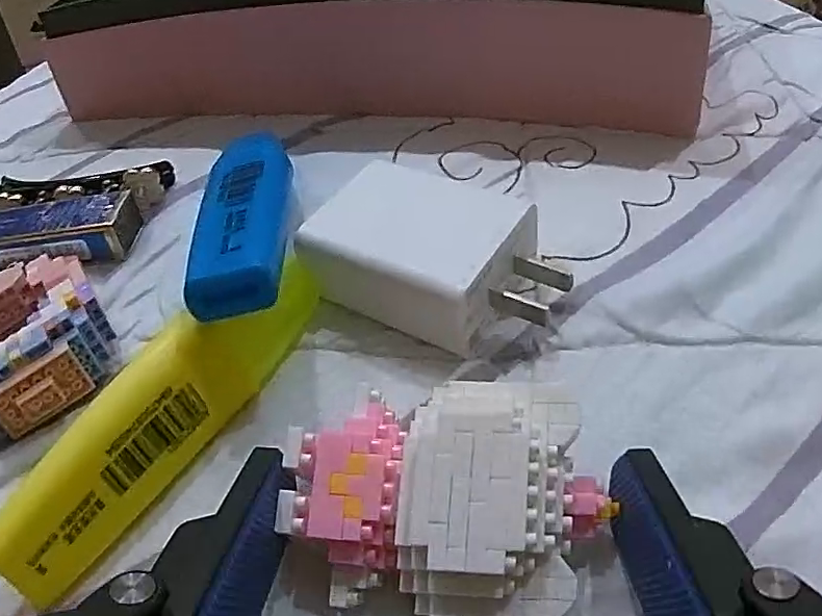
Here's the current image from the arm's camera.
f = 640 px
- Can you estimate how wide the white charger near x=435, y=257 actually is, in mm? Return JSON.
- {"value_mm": 40}
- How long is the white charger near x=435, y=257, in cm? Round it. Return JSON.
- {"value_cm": 6}
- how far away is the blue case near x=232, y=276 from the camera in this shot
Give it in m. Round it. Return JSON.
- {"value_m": 0.12}
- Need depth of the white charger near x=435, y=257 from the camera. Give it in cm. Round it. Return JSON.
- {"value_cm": 14}
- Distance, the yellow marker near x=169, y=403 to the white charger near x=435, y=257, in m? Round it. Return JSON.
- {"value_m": 0.07}
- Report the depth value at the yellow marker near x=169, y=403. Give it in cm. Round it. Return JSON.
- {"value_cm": 13}
